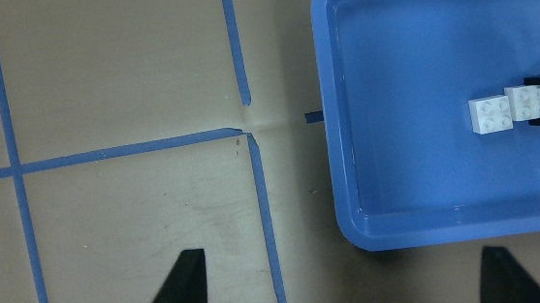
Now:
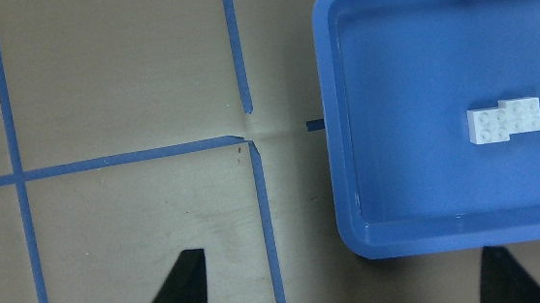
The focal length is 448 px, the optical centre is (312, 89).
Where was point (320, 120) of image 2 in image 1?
[319, 112]
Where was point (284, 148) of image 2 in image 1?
[283, 140]
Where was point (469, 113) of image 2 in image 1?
[471, 103]
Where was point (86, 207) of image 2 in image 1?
[84, 200]
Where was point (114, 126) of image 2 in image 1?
[112, 118]
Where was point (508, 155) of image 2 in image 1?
[511, 144]
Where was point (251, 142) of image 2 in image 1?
[250, 134]
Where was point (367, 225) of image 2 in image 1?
[367, 217]
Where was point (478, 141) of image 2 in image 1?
[481, 131]
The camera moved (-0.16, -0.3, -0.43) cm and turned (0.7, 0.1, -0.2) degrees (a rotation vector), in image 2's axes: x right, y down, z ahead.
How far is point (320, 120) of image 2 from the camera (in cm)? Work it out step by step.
Match in image 1: (319, 112)
Lens distortion: small
With the camera's turn undone = (319, 112) rotated by (-0.7, -0.1, 0.2) degrees = (318, 118)
Disparity in x = 318 - 320 = -2 px, too small to triangulate
Depth by eye ≈ 45.2 cm
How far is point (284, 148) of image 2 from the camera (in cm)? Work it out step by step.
Match in image 1: (283, 140)
Lens distortion: small
With the camera's turn undone = (283, 140) rotated by (-0.7, -0.1, 0.2) degrees = (282, 145)
Disparity in y = 145 - 148 = -3 px, too small to triangulate
Depth by eye ≈ 45.3 cm
